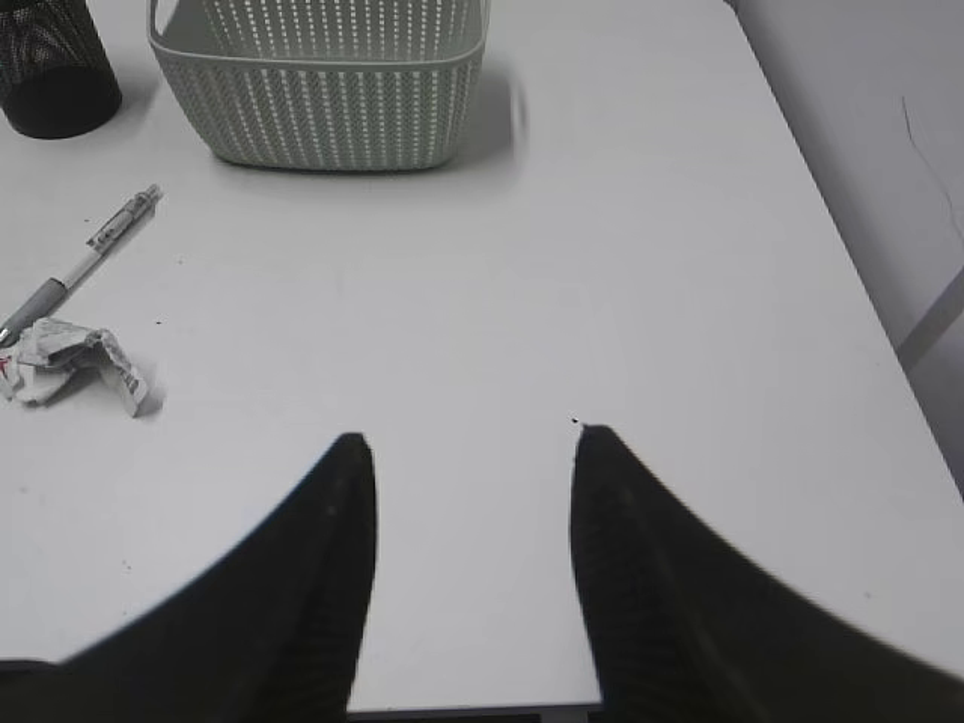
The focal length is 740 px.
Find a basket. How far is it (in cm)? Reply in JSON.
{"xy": [333, 91], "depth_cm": 43.4}
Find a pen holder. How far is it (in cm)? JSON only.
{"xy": [53, 68], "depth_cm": 48.2}
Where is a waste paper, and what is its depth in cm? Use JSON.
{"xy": [68, 363], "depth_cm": 37.7}
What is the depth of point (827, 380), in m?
0.403
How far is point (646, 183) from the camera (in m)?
0.499
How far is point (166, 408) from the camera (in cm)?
37.9
